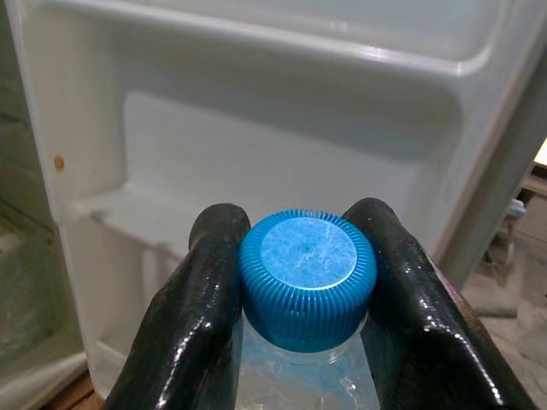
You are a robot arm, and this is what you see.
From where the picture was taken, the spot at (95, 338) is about 46.4 centimeters away.
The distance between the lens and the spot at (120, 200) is 37.8 centimeters.
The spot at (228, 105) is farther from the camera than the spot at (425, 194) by 4.2 centimeters.
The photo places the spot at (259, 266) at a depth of 7.0 centimeters.
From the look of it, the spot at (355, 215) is 9.1 centimeters from the camera.
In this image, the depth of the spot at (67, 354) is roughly 61.7 centimeters.
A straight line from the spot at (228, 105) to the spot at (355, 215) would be 23.2 centimeters long.
